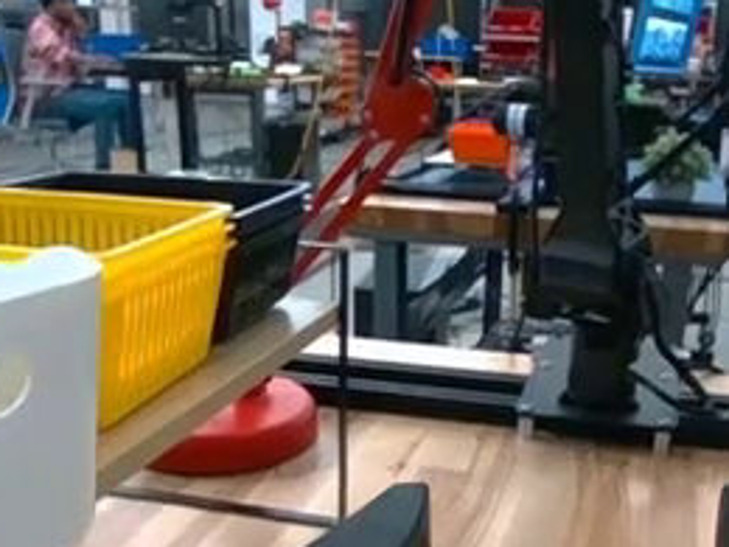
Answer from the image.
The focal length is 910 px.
Depth of pixel (472, 178) minus depth of pixel (155, 382) (mm)?
1560 millimetres
Tell me the distance from the viewpoint to pixel (298, 49). I need it in mm.
4674 millimetres
If you measured from the camera, would pixel (413, 119) or pixel (144, 231) be closer?
pixel (144, 231)
